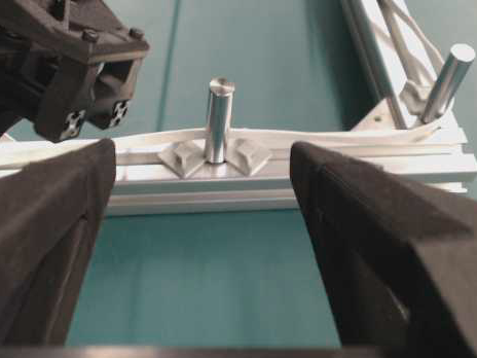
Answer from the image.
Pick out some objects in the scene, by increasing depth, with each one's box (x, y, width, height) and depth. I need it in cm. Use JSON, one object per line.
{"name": "silver metal peg", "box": [205, 78, 30, 87], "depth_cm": 30.1}
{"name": "silver metal peg", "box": [420, 44, 56, 79], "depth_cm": 32.1}

